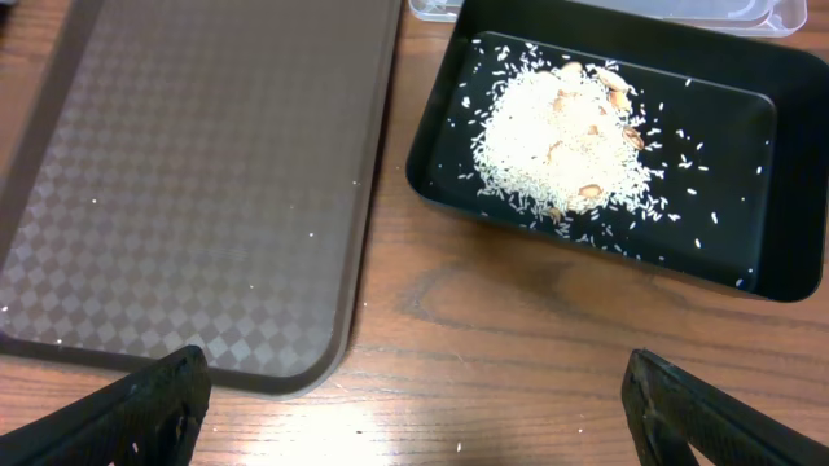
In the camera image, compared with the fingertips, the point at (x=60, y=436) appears lower.
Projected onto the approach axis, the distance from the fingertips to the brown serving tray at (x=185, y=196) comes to 25 centimeters.
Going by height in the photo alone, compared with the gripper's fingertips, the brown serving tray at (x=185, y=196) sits higher.
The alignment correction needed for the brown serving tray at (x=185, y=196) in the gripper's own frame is 18 centimeters left and 4 centimeters down.
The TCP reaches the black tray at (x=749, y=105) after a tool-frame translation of 27 centimeters right, 2 centimeters up and 27 centimeters forward.
